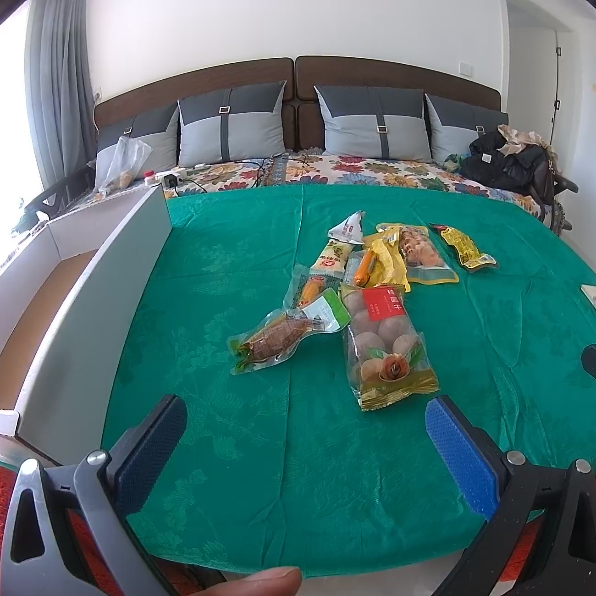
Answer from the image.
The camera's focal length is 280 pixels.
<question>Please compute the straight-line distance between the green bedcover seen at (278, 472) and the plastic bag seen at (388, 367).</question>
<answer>about 11.7 centimetres</answer>
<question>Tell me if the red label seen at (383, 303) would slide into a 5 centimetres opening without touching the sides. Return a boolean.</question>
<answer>true</answer>
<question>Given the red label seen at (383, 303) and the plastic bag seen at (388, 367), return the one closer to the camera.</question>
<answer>the plastic bag</answer>
